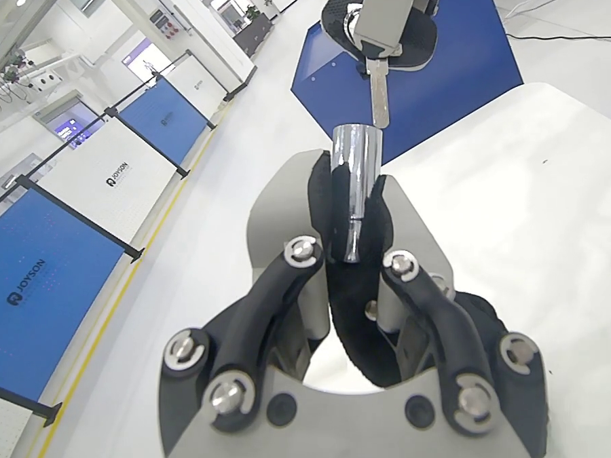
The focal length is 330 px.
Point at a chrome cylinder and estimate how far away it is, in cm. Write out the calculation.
Location: (355, 142)
Edge pixels: (347, 262), (359, 124)
Span in the image = √((359 − 347)² + (262 − 124)²) = 139 px
Real span ≈ 5.1 cm
Depth = focal length × real span ÷ span in the image = 330 × 5.1 ÷ 139 = 12.1 cm
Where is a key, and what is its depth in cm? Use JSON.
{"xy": [376, 68], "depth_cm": 15.1}
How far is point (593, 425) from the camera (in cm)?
23.6
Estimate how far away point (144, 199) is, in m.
3.625
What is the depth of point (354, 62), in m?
0.626
